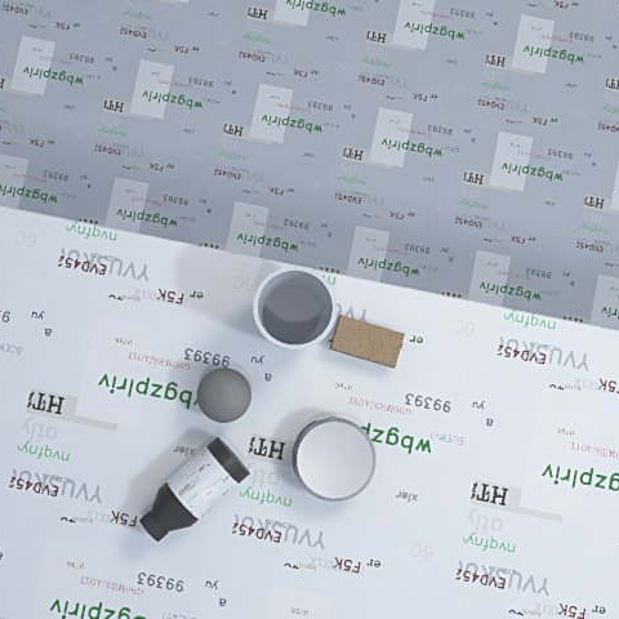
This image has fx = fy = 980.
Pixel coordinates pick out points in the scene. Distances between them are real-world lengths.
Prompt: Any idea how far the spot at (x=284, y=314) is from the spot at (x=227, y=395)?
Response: 5 in.

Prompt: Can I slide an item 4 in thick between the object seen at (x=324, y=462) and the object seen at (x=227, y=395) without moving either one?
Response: No.

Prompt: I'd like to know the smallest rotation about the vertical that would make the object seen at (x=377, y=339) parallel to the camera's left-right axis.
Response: 16 deg.

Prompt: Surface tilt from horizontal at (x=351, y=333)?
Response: 0 deg.

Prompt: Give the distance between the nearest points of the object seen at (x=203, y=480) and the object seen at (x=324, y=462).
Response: 2 in.

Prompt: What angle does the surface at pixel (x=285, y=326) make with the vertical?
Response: 90 deg.

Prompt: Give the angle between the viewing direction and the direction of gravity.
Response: 6 deg.

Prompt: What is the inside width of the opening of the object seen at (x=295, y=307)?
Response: 3 in.

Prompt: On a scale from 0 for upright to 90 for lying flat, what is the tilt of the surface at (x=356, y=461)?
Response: 90 deg.

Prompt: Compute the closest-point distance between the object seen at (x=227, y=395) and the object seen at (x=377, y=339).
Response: 4 in.

